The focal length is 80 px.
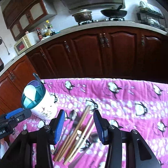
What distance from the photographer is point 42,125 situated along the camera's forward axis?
0.270m

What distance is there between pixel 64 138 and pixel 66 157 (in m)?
0.073

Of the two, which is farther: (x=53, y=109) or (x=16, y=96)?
(x=16, y=96)

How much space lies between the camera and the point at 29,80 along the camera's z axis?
3.672ft

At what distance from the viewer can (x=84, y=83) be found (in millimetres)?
329

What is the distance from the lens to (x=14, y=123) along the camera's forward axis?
0.088 meters

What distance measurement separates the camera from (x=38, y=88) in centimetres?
29.8

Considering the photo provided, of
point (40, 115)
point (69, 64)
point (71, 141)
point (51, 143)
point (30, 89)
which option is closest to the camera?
point (51, 143)

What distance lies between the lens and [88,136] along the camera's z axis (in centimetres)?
21.0

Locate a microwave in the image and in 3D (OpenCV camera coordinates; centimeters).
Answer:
[23,44], at (-111.2, -79.3, 105.3)

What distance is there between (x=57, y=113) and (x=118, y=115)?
0.807 feet

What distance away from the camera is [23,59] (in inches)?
38.82

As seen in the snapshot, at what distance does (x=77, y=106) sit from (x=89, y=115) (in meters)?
0.063

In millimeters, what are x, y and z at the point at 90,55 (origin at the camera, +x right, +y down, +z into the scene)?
(78, -325, 882)

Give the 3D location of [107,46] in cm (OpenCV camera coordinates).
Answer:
(25.5, -39.8, 74.9)

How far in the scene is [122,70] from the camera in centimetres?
89.2

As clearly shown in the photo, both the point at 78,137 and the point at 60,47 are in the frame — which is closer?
the point at 78,137

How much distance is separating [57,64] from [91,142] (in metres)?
1.063
